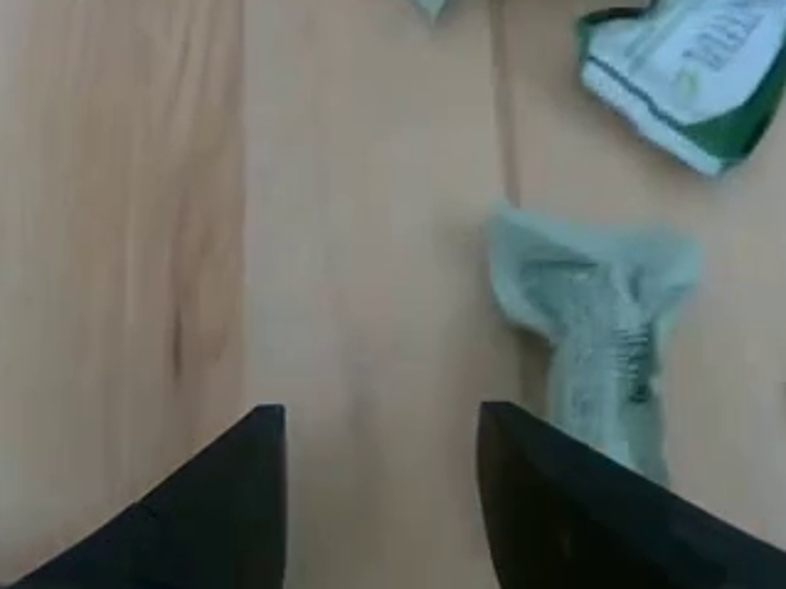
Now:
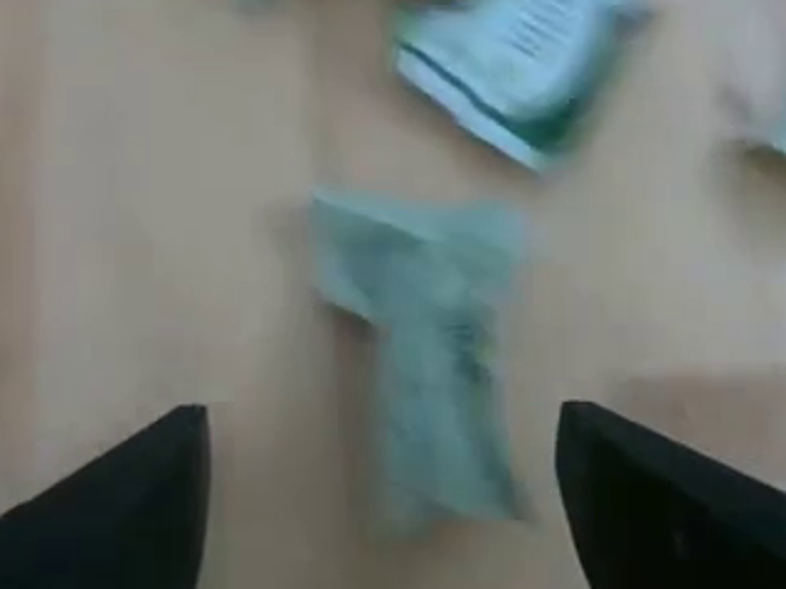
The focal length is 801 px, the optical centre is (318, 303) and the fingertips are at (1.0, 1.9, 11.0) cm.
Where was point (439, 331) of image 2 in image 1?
[607, 349]
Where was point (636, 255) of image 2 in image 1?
out of view
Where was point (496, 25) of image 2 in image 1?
[676, 36]
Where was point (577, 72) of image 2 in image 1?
[754, 81]
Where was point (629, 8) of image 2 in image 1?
out of view
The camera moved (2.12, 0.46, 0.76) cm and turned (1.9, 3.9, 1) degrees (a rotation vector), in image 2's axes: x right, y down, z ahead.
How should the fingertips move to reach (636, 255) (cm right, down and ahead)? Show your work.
Same point in image 1: out of view, so can't triangulate
Estimated depth ≈ 13.3 cm
Right of the camera = (x − centre x) × depth ÷ focal length = (636 − 318) × 13.3 ÷ 801 = 5.3 cm
Down from the camera = (y − centre y) × depth ÷ focal length = (255 − 303) × 13.3 ÷ 801 = -0.8 cm
From the fingertips = (right, down, depth) − fingertips = (5.3, -0.8, 13.3) − (1.0, 1.9, 11.0) = (4.3, -2.7, 2.3) cm
Would the fingertips close on that exact spot? no
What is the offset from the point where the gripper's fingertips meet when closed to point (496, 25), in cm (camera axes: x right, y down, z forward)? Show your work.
Same point in image 1: (676, 36)
Lens distortion: small
With the camera's turn undone = (676, 36) rotated by (-1.9, -3.9, -1) degrees = (605, 66)
Parallax in x = 605 − 496 = 109 px
Pixels from centre = 605 − 318 = 287 px
Depth = (focal length × move right − pixels from centre × move ahead) ÷ parallax = (801 × 2.12 − 287 × 0.76) ÷ 109 = (1698.12 − 218.12) ÷ 109 = 1480 ÷ 109 = 13.6 cm
Right of the camera = (x − centre x) × depth ÷ focal length = (496 − 318) × 13.6 ÷ 801 = 3.0 cm
Down from the camera = (y − centre y) × depth ÷ focal length = (25 − 303) × 13.6 ÷ 801 = -4.7 cm
From the fingertips = (right, down, depth) − fingertips = (3.0, -4.7, 13.6) − (1.0, 1.9, 11.0) = (2.0, -6.6, 2.6) cm
Would the fingertips close on that exact spot? no
